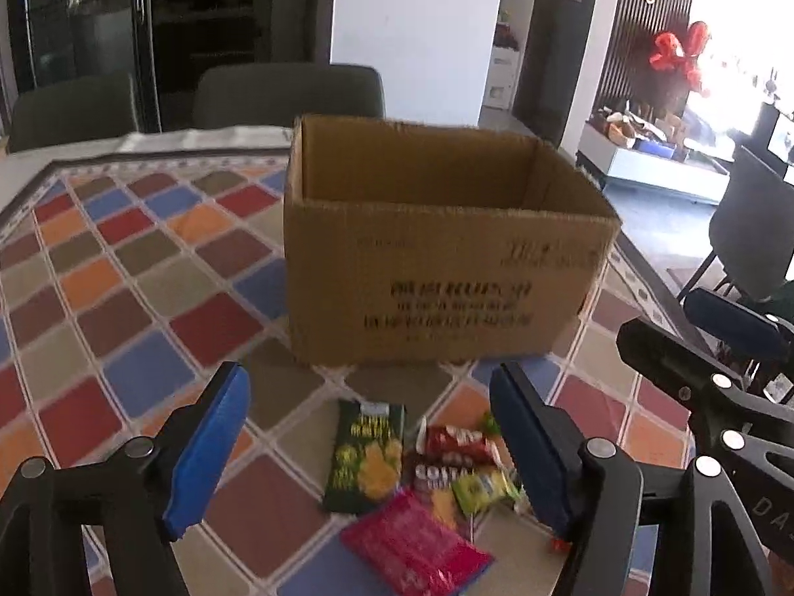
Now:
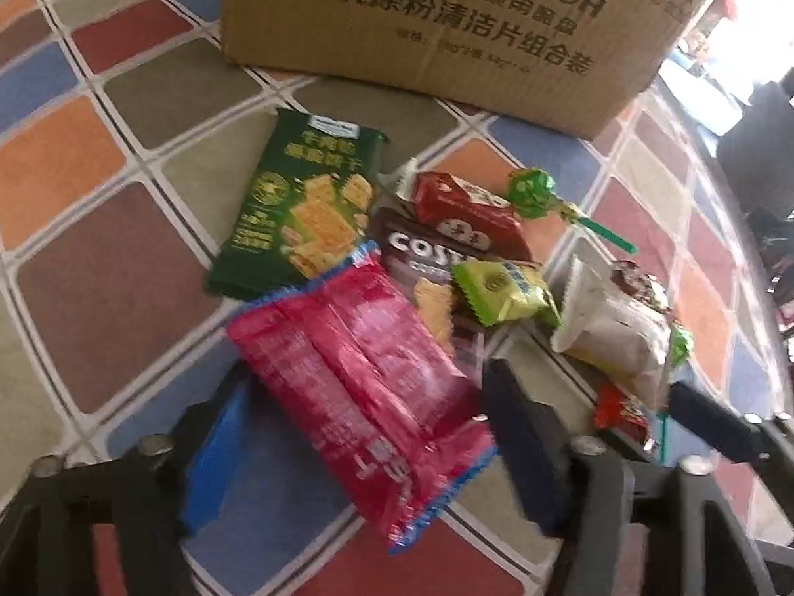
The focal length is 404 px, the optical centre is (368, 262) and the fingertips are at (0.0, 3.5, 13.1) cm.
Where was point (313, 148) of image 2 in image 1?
[366, 426]
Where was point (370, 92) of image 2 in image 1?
[393, 369]
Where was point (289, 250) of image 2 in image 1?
[363, 488]
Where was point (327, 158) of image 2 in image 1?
[374, 431]
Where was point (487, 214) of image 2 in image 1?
[468, 449]
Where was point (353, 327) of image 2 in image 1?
[393, 525]
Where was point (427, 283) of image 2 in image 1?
[438, 492]
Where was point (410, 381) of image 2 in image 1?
[427, 545]
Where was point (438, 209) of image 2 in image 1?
[440, 450]
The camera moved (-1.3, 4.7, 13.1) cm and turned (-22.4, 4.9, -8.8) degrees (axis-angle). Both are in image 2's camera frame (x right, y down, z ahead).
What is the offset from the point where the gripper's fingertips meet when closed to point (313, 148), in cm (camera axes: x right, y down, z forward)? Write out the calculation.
Match in image 1: (366, 426)
Lens distortion: too large to triangulate
Depth: about 15.5 cm
Right of the camera: about -2.2 cm
Down from the camera: about -4.5 cm
Offset = (right, down, depth) - fingertips = (-2.2, -4.5, 15.5) - (0.0, 3.5, 13.1) = (-2.2, -8.0, 2.4) cm
Is that point where the fingertips would close? no
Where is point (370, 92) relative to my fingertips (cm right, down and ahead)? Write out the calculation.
Match in image 1: (393, 369)
Lens distortion: too large to triangulate
Depth: about 19.7 cm
Right of the camera: about 0.1 cm
Down from the camera: about -8.9 cm
Offset = (right, down, depth) - fingertips = (0.1, -8.9, 19.7) - (0.0, 3.5, 13.1) = (0.1, -12.4, 6.6) cm
Is that point where the fingertips would close? no
